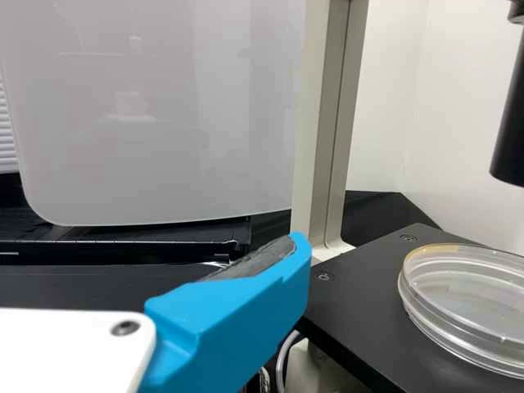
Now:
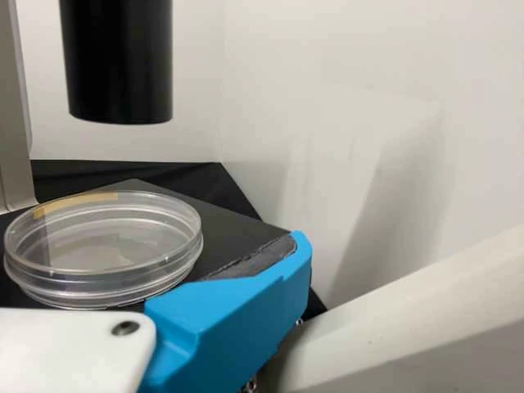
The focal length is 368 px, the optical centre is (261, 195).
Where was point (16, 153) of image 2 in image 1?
[338, 198]
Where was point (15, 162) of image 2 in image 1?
[336, 205]
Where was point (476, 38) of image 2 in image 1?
out of view
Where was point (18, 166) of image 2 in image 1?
[336, 209]
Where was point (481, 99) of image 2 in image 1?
out of view
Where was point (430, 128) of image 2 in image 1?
out of view
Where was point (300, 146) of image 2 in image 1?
out of view
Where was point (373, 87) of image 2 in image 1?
out of view
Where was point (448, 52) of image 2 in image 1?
out of view
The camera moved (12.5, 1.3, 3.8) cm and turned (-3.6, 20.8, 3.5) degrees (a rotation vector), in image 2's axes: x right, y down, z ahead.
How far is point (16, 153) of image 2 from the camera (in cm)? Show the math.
Match in image 1: (338, 198)
Lens distortion: small
Without the rotation = (338, 198) rotated by (3.6, -20.8, -3.5) degrees = (202, 174)
Parallax in x = 202 - 16 = 186 px
Pixels from centre = 202 - 261 = -59 px
Depth = (focal length * move right - pixels from centre * move ahead) / parallax = (368 * 12.5 - (-59) * 3.8) / 186 = (4600 - (-224.2)) / 186 = 4824.2 / 186 = 25.9 cm
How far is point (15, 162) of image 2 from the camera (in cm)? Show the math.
Match in image 1: (336, 205)
Lens distortion: small
Without the rotation = (336, 205) rotated by (3.6, -20.8, -3.5) degrees = (201, 181)
Parallax in x = 201 - 15 = 186 px
Pixels from centre = 201 - 261 = -60 px
Depth = (focal length * move right - pixels from centre * move ahead) / parallax = (368 * 12.5 - (-60) * 3.8) / 186 = (4600 - (-228)) / 186 = 4828 / 186 = 26.0 cm
